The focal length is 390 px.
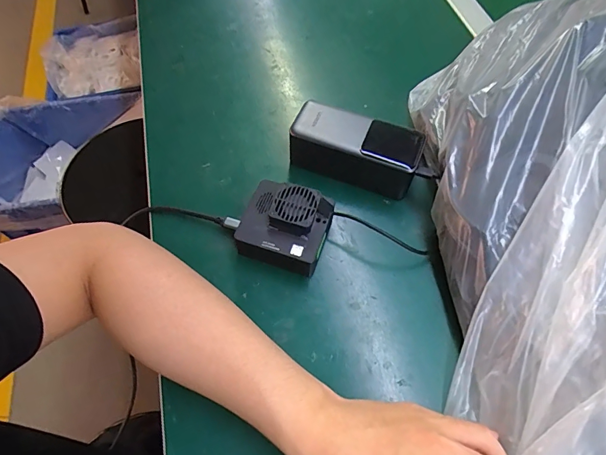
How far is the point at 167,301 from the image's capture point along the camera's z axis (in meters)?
0.284

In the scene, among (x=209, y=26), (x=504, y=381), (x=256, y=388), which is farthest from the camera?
(x=209, y=26)

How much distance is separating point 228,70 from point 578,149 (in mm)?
403

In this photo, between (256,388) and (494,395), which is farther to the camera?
(494,395)

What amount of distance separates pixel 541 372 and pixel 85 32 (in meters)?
1.867

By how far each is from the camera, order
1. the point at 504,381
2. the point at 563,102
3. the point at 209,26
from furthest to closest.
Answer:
the point at 209,26 > the point at 563,102 > the point at 504,381

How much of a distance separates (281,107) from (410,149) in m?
0.177

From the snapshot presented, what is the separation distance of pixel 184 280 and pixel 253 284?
3.16 inches

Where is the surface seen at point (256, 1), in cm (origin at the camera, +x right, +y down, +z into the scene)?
(-7.4, -34.9, 59.7)

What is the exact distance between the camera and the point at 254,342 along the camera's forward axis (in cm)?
28.3

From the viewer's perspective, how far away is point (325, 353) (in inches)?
13.08

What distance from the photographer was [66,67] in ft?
4.393

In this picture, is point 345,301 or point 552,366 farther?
point 345,301

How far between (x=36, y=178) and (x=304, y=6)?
1189 mm

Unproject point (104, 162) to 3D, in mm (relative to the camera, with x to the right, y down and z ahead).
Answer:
(-429, -139, 813)

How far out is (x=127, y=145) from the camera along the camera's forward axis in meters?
0.808

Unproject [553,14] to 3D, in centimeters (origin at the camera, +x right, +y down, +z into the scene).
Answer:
(26.4, -22.5, 42.4)

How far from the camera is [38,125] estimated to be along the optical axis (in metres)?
1.275

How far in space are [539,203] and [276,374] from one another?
24.0cm

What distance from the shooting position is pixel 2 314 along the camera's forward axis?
0.237 metres

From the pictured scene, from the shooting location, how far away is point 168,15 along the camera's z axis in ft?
1.905

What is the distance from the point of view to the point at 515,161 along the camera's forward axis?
333 millimetres

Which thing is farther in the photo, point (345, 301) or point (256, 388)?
point (345, 301)
